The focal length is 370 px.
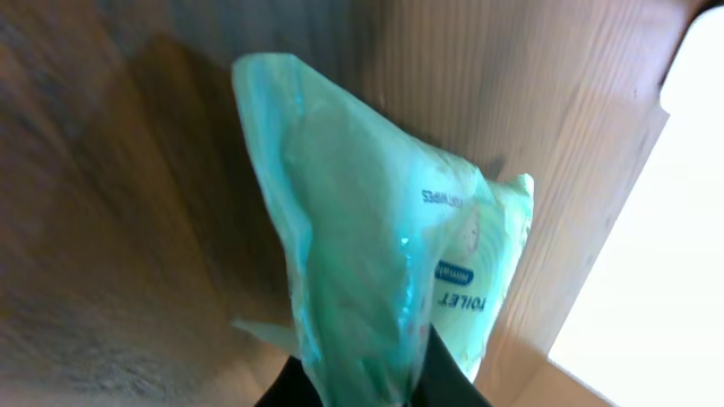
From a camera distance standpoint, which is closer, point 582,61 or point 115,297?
point 115,297

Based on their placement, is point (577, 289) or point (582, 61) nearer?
point (582, 61)

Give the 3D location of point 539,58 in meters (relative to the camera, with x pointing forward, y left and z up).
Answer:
(0.140, -0.069, 0.055)

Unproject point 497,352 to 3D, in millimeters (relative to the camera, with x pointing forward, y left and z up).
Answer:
(381, -145, -157)

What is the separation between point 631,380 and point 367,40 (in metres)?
0.93

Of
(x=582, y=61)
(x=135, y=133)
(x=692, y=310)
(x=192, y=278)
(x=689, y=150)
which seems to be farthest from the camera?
(x=692, y=310)

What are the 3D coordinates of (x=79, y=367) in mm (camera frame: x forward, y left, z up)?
(71, 55, -33)

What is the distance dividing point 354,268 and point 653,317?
2.473 feet

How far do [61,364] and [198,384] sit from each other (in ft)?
0.12

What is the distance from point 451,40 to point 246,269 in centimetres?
8.1

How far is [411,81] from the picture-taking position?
3.79 inches

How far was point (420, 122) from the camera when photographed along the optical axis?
0.11 m

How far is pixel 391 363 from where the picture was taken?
6.8 centimetres

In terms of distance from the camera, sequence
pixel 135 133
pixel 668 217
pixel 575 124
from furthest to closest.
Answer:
pixel 668 217 → pixel 575 124 → pixel 135 133

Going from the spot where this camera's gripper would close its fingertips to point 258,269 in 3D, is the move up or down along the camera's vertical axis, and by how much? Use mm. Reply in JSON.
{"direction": "up", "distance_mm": 18}

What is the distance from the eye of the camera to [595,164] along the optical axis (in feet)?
0.94

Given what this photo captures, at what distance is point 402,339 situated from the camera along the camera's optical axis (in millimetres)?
67

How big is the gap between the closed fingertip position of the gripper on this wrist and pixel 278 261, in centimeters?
2.8

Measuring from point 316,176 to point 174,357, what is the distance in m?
0.06

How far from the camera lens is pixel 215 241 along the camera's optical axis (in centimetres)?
7.9

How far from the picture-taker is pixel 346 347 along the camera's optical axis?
0.218 ft

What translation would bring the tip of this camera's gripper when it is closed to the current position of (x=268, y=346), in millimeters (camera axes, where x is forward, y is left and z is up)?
(14, 27, -8)

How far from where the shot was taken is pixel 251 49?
6.6 cm

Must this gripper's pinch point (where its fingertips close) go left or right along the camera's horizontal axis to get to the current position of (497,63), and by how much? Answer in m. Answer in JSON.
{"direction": "right", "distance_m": 0.046}

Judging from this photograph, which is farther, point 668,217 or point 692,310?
point 692,310

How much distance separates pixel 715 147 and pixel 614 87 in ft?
1.07

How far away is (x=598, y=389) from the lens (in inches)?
32.24
